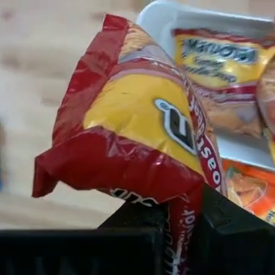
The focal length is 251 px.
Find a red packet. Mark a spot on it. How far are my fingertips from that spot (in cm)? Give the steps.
Where the fingertips would meet: at (174, 178), depth ≈ 10.9 cm
Red packet: at (136, 130), depth ≈ 7.0 cm
Forward = object depth - fingertip depth = 7.0 - 10.9 = -3.9 cm
Right of the fingertips ≈ -1.4 cm
Down from the fingertips ≈ -2.0 cm
Straight-line distance = √(forward² + right² + down²) = √((-3.9)² + (-1.4)² + (-2.0)²) = 4.6 cm
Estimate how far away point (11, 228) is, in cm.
54.8
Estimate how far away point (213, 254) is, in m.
0.058
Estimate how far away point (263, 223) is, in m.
0.060
